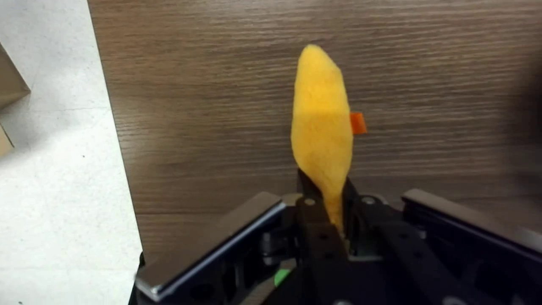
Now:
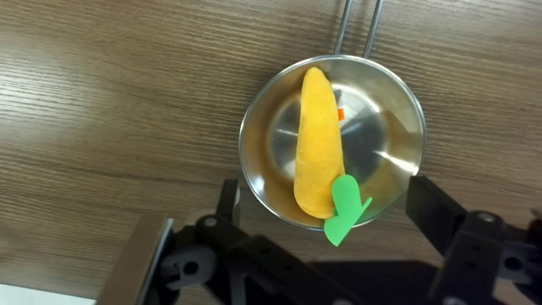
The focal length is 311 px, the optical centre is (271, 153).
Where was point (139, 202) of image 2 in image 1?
hidden
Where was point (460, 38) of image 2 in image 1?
out of view
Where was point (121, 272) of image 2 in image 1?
on the gripper
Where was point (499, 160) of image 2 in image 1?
out of view
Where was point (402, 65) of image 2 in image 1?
out of view
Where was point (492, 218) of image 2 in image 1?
on the gripper
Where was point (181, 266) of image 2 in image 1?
on the gripper
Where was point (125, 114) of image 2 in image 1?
hidden
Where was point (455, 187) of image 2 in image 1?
out of view
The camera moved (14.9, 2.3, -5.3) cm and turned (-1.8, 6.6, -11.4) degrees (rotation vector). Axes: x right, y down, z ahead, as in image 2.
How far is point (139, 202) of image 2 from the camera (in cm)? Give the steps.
In image 1: hidden, so can't triangulate
Depth ≈ 29.7 cm
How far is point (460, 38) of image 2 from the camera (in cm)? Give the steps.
In image 1: out of view, so can't triangulate
Depth ≈ 22.9 cm
